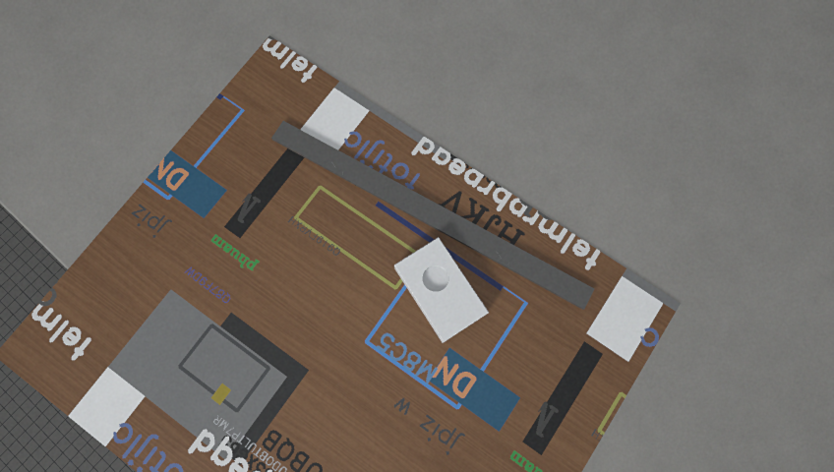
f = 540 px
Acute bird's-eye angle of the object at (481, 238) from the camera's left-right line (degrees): 29
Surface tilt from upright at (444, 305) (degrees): 90
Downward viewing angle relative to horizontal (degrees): 77
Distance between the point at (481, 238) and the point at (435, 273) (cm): 5
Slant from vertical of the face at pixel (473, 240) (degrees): 89
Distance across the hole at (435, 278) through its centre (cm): 2
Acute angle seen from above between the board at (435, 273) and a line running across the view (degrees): 57
